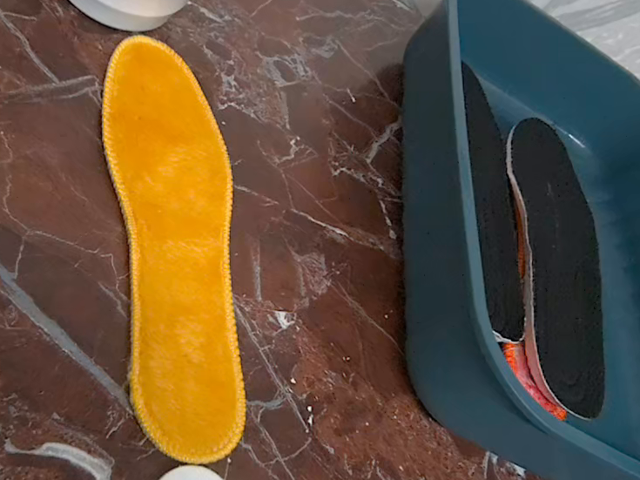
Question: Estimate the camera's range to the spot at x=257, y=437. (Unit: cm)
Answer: 28.7cm

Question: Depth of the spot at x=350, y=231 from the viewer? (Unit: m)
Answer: 0.395m

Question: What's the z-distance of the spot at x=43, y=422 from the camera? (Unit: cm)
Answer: 22.4cm

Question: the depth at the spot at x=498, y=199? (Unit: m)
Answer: 0.449m

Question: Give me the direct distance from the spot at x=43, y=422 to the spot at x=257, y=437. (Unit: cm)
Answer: 10.6cm

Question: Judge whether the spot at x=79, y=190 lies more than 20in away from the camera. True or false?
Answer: false

